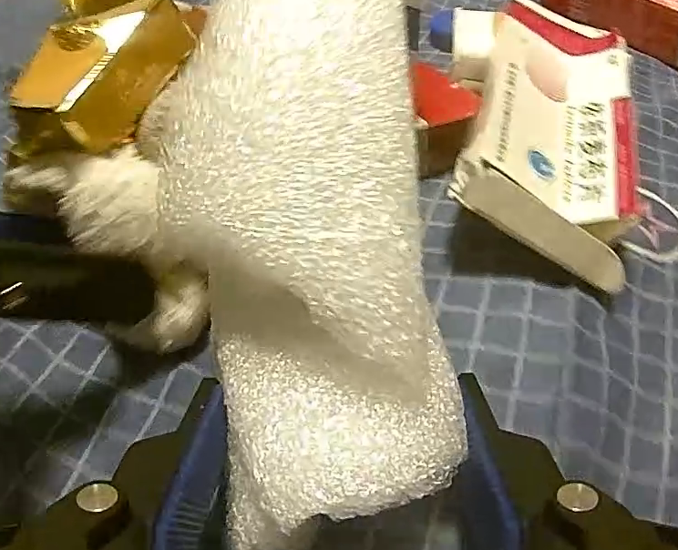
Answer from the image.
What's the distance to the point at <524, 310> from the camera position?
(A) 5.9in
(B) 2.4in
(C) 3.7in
(A)
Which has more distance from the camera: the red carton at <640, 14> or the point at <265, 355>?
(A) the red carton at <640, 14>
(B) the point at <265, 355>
(A)
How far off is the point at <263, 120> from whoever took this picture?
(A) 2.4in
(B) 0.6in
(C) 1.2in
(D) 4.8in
(D)
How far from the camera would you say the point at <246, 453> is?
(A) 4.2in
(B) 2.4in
(A)
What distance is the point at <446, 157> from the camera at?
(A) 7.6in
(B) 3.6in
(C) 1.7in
(A)
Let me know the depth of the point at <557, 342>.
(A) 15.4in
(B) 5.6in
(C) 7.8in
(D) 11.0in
(B)
